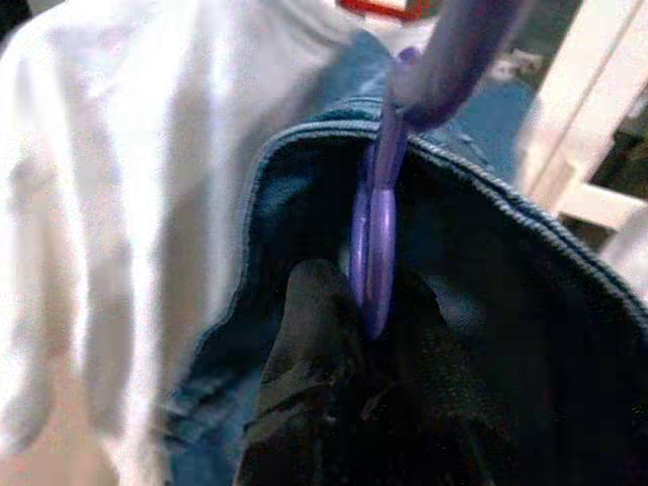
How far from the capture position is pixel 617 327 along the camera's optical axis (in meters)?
0.067

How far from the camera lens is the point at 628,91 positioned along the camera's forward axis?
1.938 ft

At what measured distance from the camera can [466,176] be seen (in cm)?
6.9

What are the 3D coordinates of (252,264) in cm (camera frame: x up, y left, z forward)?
(-0.6, 1.8, 10.4)

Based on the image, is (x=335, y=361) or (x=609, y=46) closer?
(x=335, y=361)

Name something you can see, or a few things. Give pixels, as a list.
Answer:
- blue jeans (486, 305)
- purple hanger (377, 238)

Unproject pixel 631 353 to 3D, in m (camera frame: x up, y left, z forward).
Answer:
(-0.019, -0.052, 0.068)

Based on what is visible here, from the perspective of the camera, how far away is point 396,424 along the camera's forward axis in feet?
0.199

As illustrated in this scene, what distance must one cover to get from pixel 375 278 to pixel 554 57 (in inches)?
26.76

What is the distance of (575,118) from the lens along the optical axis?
63.2cm

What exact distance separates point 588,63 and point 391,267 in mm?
685

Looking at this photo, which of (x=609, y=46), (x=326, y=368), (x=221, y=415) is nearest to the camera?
(x=326, y=368)

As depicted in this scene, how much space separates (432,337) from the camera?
0.065m

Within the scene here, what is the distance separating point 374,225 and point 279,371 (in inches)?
1.11

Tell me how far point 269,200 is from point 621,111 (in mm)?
717

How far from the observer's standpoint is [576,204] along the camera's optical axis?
0.720m

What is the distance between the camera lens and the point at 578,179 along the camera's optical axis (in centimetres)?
69.0

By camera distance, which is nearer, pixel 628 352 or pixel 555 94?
pixel 628 352
